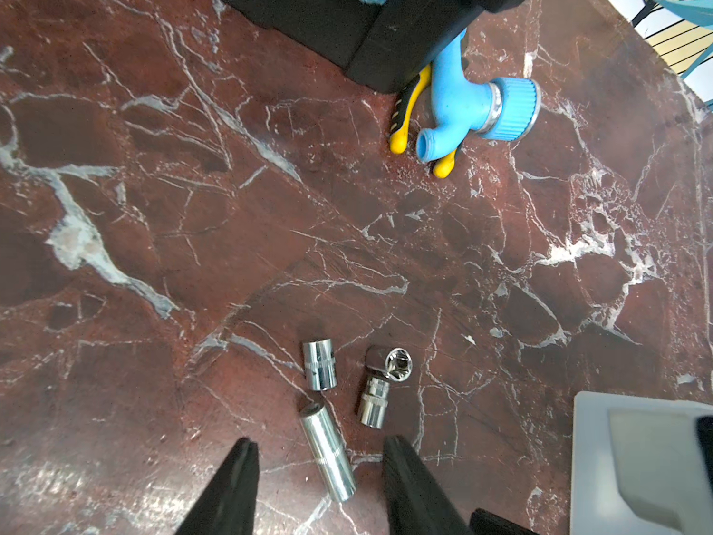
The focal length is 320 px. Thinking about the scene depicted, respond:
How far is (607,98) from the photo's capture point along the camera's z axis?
0.373 meters

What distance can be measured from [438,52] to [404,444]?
200mm

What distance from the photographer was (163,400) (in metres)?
0.151

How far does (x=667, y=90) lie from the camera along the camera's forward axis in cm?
43.5

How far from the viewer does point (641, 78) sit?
1.347 feet

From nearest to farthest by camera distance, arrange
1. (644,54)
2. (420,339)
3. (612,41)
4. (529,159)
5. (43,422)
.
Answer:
1. (43,422)
2. (420,339)
3. (529,159)
4. (612,41)
5. (644,54)

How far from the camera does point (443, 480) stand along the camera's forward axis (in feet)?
0.727

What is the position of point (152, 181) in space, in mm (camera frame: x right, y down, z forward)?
(-111, -43, 160)

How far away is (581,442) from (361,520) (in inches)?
7.55

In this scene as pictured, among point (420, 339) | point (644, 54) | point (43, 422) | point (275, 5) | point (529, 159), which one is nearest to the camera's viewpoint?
point (43, 422)

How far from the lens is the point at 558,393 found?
0.283m

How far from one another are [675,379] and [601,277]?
139 millimetres

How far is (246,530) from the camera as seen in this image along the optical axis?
0.079 meters

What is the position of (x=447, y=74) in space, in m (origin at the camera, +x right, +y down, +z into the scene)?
(0.059, -0.122, 0.224)

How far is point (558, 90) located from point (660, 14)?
229 millimetres

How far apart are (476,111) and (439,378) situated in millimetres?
171

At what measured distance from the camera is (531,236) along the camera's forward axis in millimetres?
291

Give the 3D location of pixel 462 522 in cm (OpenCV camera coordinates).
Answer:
(2.0, 4.6, 6.5)

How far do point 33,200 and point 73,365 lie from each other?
0.077m

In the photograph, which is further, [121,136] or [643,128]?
[643,128]

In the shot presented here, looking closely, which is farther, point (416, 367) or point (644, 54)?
point (644, 54)

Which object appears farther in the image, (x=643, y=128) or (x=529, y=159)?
(x=643, y=128)

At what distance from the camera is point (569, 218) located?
0.318m
